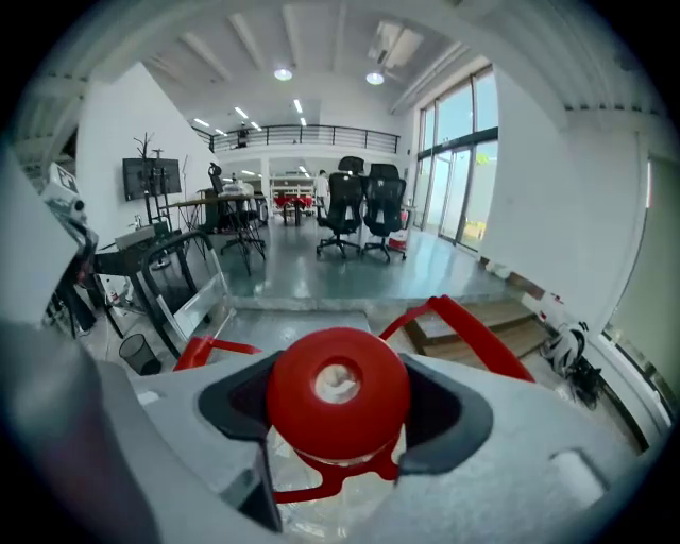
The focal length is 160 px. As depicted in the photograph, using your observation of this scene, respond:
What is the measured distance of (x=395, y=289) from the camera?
141.4 centimetres

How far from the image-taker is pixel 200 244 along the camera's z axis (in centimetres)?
228.8

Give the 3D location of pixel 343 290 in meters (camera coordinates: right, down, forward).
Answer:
(0.019, 0.127, 1.348)

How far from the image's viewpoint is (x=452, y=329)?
3.565ft

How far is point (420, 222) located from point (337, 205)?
4.16 m

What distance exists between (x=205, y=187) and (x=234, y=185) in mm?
1411

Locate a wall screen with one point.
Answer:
(149, 176)

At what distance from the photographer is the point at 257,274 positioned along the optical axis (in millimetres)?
1495

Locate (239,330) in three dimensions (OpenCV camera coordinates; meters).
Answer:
(-0.706, 0.384, 0.976)

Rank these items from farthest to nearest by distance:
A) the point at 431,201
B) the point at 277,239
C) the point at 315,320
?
the point at 431,201
the point at 277,239
the point at 315,320

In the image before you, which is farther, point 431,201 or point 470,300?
point 431,201

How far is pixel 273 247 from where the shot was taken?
2.31 meters

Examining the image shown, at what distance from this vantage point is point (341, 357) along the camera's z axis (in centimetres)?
9.0

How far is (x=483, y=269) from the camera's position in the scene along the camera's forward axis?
2158 millimetres

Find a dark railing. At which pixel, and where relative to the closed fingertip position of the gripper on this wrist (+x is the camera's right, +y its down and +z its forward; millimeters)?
(302, 134), offset (-1462, -5354, 4700)

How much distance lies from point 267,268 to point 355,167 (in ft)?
4.80

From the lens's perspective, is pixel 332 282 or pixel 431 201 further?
pixel 431 201

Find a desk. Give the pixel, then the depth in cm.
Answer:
(202, 201), 104.2 cm

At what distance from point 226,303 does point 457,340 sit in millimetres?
1818

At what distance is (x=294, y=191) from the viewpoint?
570.8cm
